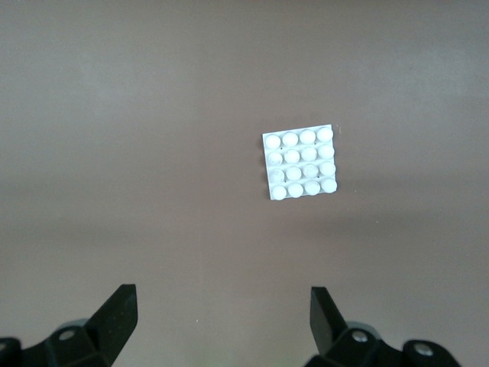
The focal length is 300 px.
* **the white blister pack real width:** 5 inches
